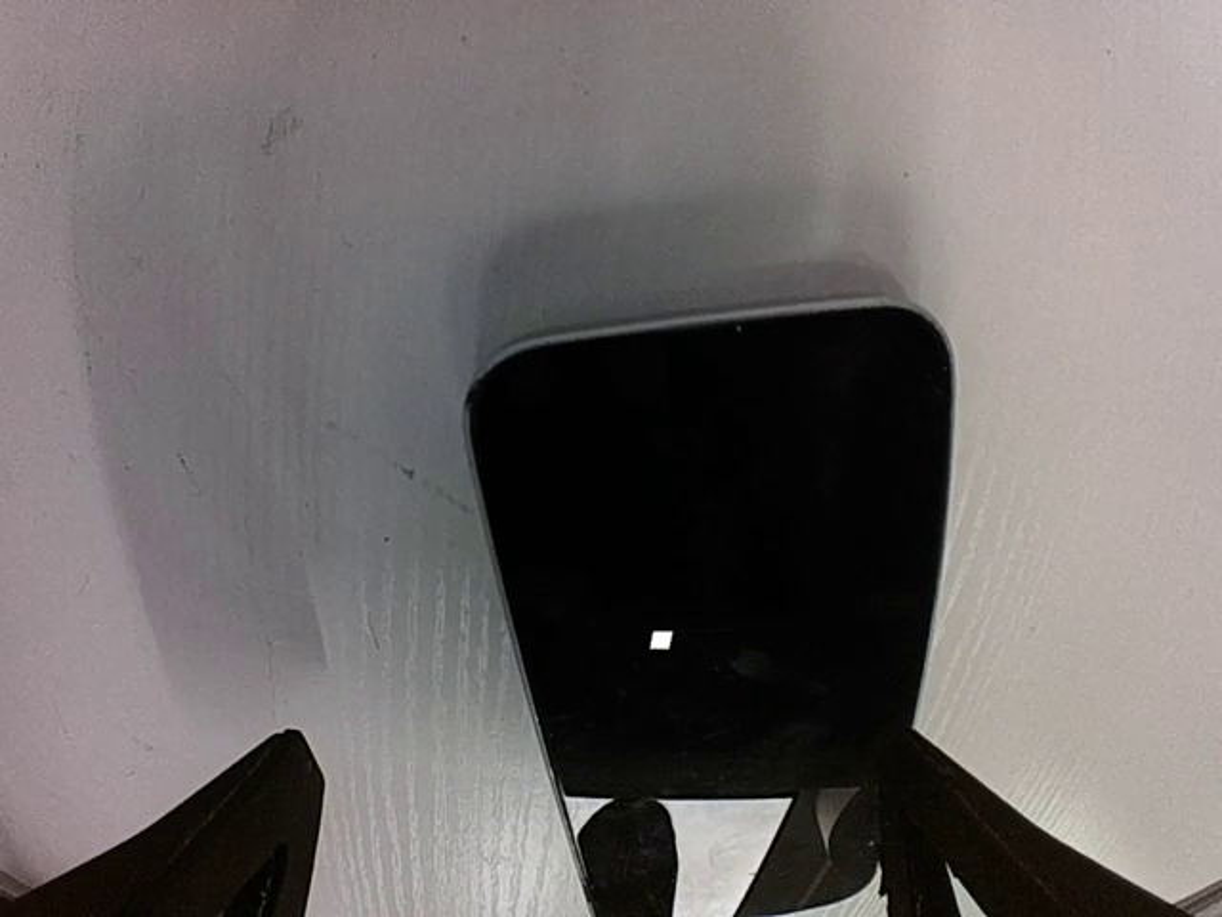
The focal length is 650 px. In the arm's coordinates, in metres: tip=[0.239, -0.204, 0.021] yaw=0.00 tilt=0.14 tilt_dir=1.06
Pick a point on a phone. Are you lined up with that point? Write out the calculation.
Phone: pixel (716, 554)
Where the gripper would land: (586, 728)
Gap right in the image: about 0.020 m
Gap up in the image: about 0.034 m
Image right, in the arm's axes = (cos(yaw), sin(yaw)) = (cos(0.00), sin(0.00)) = (1.000, 0.000)
Image up, in the arm's axes = (-sin(yaw), cos(yaw)) = (0.000, 1.000)
Move = gap right * image right + gap up * image up = 0.020 * (1.000, 0.000) + 0.034 * (0.000, 1.000) = (0.020, 0.034) m
New position = tip + move = (0.239, -0.204) + (0.020, 0.034) = (0.259, -0.170) m
Distance to move = sqrt(0.020^2 + 0.034^2) = 0.039 m
Lined up (within 0.02 m)? 0.039 >= 0.02, so no
